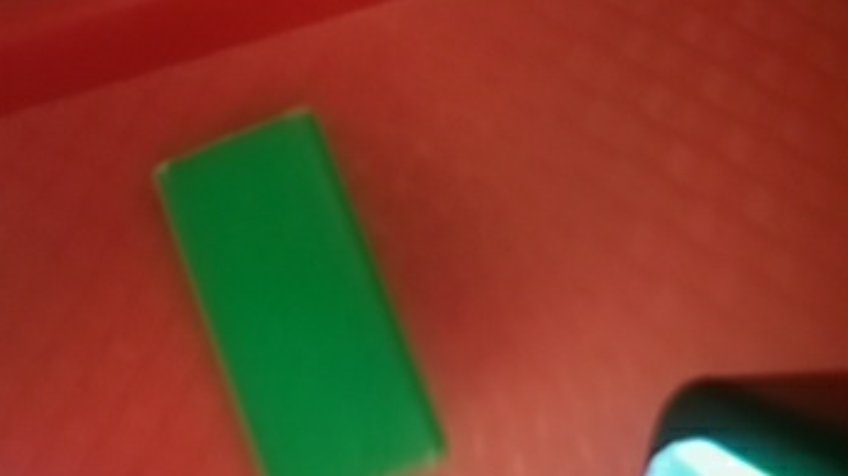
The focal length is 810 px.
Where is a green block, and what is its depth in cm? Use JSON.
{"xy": [318, 367], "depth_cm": 13.0}
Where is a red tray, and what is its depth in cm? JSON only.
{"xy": [687, 89], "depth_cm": 14.4}
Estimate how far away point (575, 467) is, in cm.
13.7
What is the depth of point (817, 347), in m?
0.138
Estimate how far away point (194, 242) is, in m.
0.133
